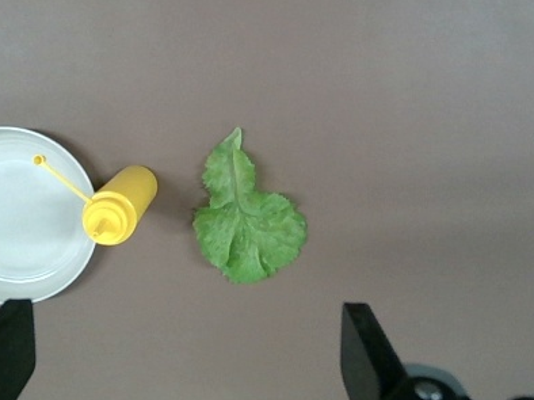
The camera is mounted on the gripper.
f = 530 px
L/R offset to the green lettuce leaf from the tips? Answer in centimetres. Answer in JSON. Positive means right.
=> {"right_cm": 4.3}
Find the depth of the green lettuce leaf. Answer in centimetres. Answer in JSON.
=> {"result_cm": 57.7}
